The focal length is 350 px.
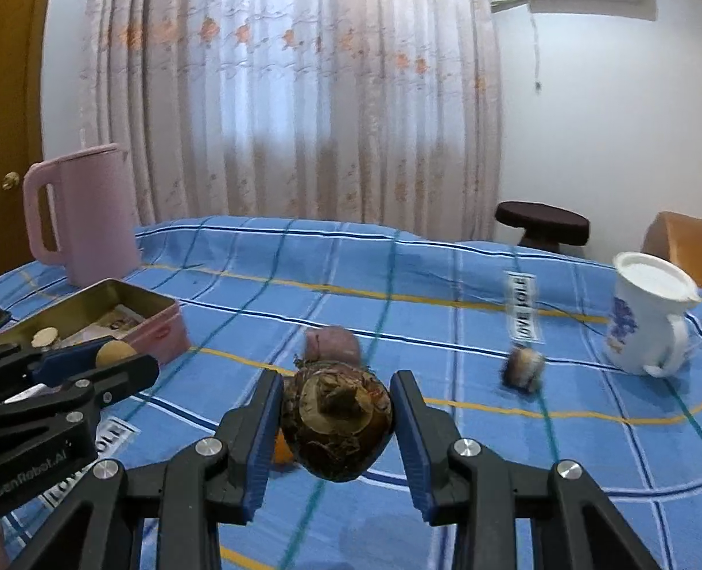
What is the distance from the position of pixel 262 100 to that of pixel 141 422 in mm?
1284

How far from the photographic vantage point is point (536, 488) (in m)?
0.065

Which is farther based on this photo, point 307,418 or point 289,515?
point 289,515

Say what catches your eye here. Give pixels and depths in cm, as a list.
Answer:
- brown scaly fruit (337, 428): 10.0 cm

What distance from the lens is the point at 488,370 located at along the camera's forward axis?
28.6cm

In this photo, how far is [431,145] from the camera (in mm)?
1853

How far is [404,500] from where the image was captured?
17.4 centimetres

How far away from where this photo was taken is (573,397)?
0.244 meters

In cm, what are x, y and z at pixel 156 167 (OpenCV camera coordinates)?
(-64.0, -39.5, 99.4)

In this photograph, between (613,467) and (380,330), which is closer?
(613,467)

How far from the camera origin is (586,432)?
8.07 inches

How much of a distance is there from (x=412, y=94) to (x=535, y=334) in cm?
165.7

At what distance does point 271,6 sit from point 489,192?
1.844m

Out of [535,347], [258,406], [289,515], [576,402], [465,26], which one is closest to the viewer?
[258,406]

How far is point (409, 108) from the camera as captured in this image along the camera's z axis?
5.355 ft

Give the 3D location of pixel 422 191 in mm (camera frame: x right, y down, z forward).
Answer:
(397, -516, 1884)

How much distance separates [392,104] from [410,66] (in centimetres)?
27.5

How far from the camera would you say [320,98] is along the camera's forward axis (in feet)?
4.338
